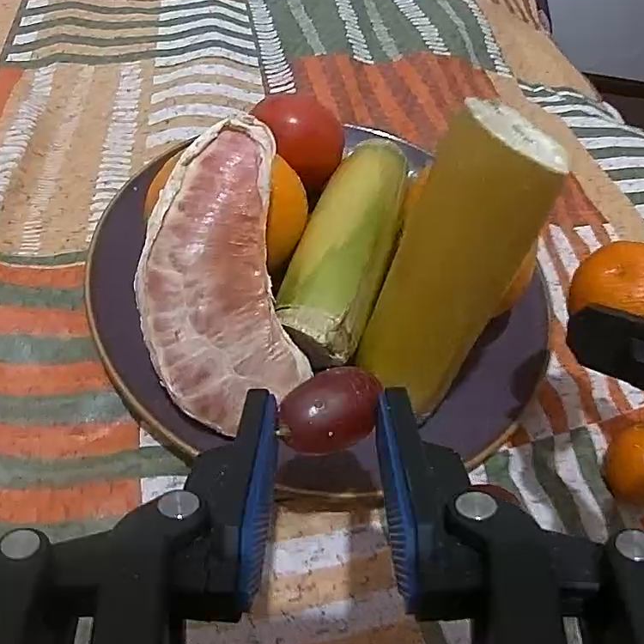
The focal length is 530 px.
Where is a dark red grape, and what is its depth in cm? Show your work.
Location: (330, 410)
Edges: (310, 379), (354, 444)
Span in pixels = sqrt((354 - 310)^2 + (444 - 379)^2) = 78 px
True span ≈ 1.9 cm
Distance = focal length * true span / span in pixels = 530 * 1.9 / 78 = 12.9 cm
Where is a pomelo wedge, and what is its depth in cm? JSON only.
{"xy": [214, 285], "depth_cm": 15.9}
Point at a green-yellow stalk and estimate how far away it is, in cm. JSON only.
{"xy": [351, 242], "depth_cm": 19.3}
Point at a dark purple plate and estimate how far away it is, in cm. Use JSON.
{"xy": [501, 397], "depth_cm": 18.9}
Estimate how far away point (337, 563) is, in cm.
14.9
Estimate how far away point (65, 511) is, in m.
0.143
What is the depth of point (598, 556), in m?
0.063
